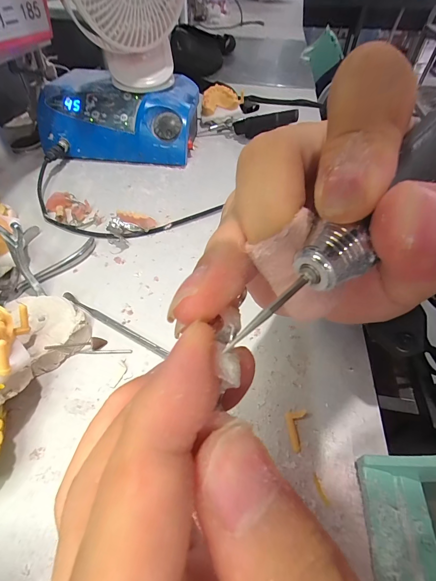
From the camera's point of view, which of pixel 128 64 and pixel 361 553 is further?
pixel 128 64

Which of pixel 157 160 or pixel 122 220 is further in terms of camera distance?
pixel 157 160

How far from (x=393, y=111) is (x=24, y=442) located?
258 mm

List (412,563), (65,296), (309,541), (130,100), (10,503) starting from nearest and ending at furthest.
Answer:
1. (309,541)
2. (412,563)
3. (10,503)
4. (65,296)
5. (130,100)

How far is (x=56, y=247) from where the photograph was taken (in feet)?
1.092

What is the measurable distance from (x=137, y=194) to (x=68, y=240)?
0.117 meters

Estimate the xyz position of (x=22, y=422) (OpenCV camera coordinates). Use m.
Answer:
(-0.136, 0.092, 0.207)

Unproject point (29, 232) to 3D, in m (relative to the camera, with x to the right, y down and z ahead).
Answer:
(-0.216, -0.067, 0.339)

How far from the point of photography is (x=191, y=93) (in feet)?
1.594

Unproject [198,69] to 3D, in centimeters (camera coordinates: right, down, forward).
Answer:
(-5.6, -62.6, 84.1)

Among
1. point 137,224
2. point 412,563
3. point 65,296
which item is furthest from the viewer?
point 137,224

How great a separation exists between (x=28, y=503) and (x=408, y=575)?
21.1 cm

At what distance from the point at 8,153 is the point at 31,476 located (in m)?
0.478

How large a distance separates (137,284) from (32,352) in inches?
4.18

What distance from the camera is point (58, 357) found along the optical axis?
234 millimetres

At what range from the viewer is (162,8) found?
15.94 inches

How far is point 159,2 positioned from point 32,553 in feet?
1.901

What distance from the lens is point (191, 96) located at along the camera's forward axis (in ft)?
1.579

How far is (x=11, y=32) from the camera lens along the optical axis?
0.358 m

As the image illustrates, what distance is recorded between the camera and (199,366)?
0.187 feet

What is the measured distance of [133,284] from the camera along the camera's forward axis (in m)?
0.295

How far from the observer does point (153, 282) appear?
0.297 meters
